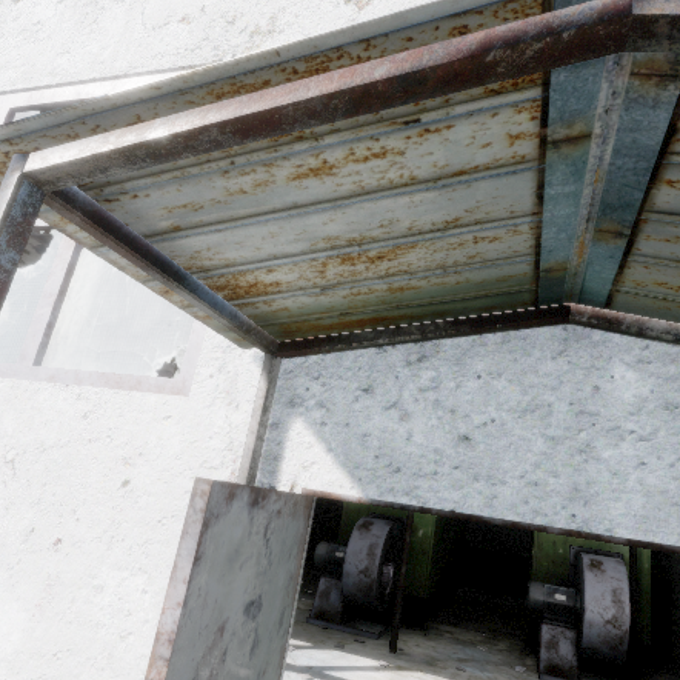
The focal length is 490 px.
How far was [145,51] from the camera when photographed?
4.20 meters

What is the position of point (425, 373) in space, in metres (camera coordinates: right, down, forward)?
(0.44, 0.17, 2.43)

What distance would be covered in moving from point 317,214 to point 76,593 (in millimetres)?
2433

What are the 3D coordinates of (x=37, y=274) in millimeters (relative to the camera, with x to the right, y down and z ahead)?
(-8356, -1759, 14733)

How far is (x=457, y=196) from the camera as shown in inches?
60.1

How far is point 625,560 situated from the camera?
8.29 metres

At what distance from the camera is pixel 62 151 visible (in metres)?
1.36

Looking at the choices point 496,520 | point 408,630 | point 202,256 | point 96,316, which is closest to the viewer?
point 202,256

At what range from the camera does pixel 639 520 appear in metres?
1.88

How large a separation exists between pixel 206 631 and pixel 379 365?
4.80 feet

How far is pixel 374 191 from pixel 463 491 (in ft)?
4.55

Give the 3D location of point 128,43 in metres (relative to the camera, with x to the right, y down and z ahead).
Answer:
(-1.68, -2.37, 4.31)

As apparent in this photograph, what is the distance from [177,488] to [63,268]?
194cm

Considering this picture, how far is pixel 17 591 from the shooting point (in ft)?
9.21

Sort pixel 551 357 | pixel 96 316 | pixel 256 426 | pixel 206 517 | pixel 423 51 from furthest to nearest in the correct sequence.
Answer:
pixel 96 316 > pixel 256 426 > pixel 551 357 > pixel 206 517 > pixel 423 51

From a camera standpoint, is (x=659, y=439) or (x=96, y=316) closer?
(x=659, y=439)

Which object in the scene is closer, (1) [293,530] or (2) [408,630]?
(1) [293,530]

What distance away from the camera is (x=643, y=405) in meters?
2.03

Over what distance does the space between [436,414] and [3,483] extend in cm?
265

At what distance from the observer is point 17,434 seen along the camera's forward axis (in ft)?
10.6

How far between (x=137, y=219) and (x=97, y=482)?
1.83 meters

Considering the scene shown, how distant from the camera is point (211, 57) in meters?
3.89

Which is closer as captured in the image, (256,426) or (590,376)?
(590,376)
